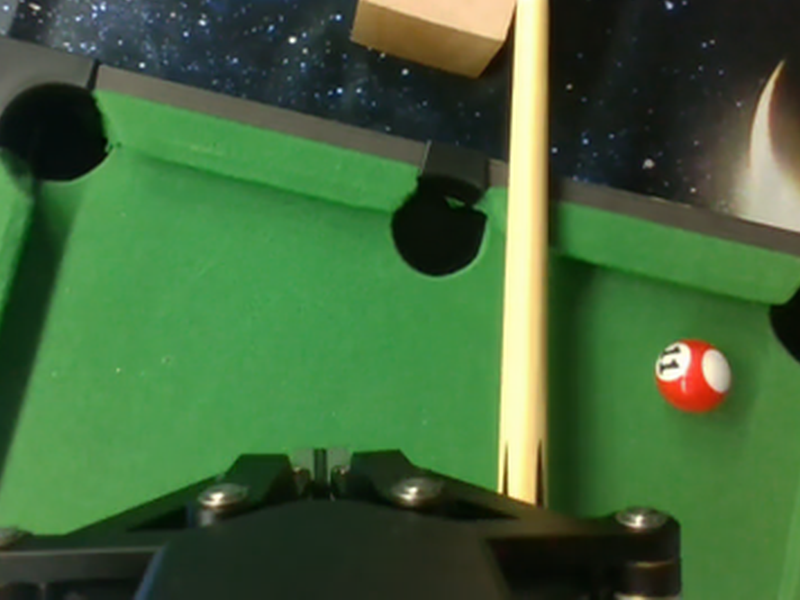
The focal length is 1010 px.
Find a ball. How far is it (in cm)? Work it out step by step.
Position in the image: (695, 374)
Opposite edges: (694, 340), (694, 412)
Apparent size = 412 - 340 = 72 px
True size: about 2.5 cm
Depth = focal length * true size / apparent size = 1010 * 2.5 / 72 = 35.1 cm
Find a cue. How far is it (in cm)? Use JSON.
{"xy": [524, 286], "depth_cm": 34.5}
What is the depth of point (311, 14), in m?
0.44
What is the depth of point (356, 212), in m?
0.38
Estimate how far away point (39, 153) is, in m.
0.38
